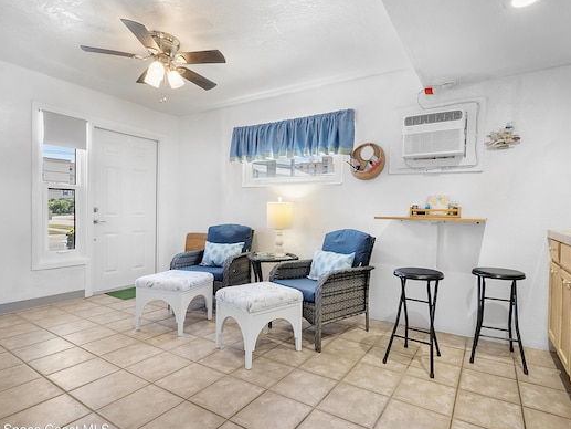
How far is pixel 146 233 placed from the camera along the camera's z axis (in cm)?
469

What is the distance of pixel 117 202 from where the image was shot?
438 cm

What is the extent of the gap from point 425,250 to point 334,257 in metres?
0.84

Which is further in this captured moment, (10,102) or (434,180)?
(10,102)

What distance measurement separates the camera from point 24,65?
3473 mm

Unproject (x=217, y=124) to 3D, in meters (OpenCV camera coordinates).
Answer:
(-0.90, -1.21, 4.45)

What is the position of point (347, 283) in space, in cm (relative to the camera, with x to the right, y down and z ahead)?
(52, 58, 268)

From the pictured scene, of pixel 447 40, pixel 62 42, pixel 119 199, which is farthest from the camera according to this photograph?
pixel 119 199

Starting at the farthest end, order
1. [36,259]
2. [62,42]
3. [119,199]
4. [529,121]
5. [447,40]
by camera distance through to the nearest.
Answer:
[119,199] → [36,259] → [62,42] → [529,121] → [447,40]

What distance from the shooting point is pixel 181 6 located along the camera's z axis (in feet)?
7.53

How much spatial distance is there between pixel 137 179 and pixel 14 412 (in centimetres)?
320

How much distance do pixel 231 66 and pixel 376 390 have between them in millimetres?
2999

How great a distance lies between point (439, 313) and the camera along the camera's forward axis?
281 cm

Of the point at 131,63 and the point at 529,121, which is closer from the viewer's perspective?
the point at 529,121

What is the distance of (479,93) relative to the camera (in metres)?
2.64

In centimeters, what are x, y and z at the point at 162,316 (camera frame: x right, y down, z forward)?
(-119, 100, 330)

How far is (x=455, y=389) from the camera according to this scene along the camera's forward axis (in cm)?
190

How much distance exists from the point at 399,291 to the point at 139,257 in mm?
3460

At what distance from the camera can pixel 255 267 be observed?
3377 mm

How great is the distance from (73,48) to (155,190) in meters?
2.06

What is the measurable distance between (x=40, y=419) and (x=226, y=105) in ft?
11.7

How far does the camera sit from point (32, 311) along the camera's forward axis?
3.51 m

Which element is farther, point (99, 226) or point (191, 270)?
point (99, 226)
